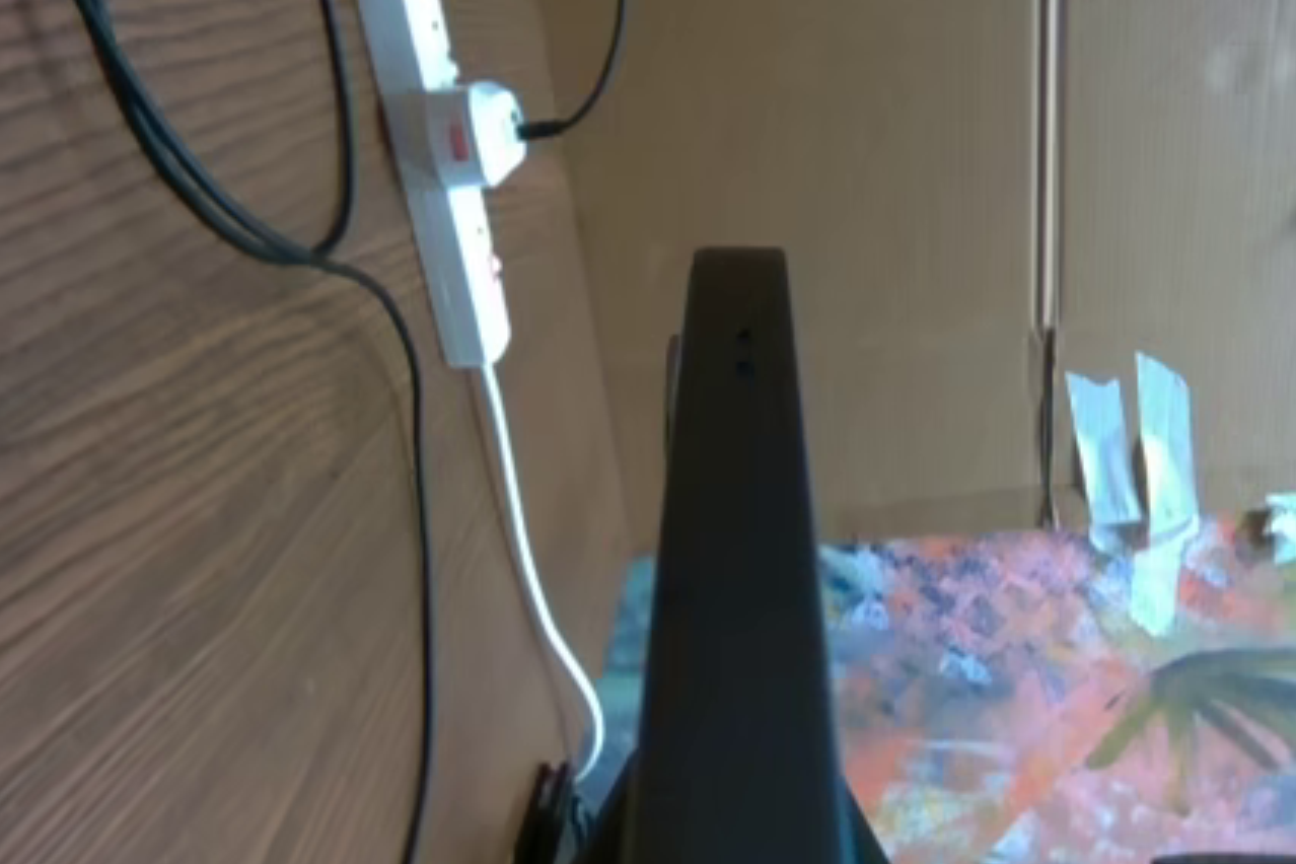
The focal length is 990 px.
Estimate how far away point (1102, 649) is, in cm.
112.7
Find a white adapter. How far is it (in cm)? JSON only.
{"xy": [448, 123], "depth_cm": 48.9}
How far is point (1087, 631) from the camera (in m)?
1.118
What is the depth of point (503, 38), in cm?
73.2
